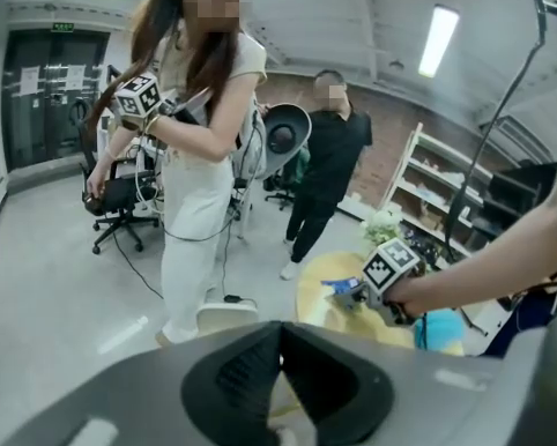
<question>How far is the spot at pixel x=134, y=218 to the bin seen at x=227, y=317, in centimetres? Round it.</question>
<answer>That's roughly 153cm.</answer>
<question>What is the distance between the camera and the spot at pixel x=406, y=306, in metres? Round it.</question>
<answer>0.26m, roughly.</answer>
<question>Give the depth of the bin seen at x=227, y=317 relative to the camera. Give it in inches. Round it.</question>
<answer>Estimated at 18in.</answer>
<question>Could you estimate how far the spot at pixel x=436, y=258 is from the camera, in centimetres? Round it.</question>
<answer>I'd estimate 225cm.</answer>
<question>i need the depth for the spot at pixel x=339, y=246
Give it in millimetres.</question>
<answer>2252mm or so.</answer>
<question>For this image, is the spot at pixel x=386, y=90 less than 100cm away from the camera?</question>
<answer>no</answer>
